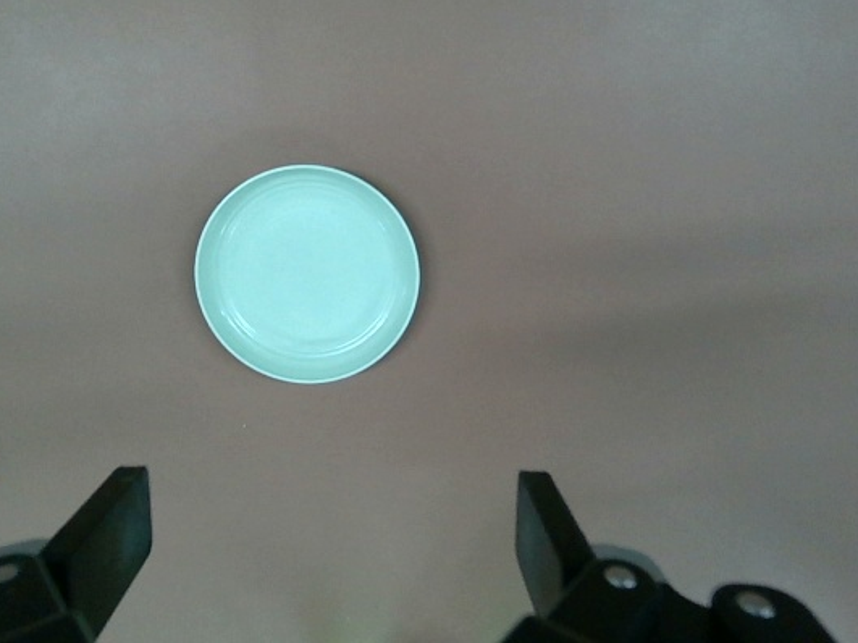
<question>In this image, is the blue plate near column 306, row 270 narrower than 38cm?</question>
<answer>Yes.</answer>
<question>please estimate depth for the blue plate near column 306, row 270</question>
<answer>575mm.</answer>
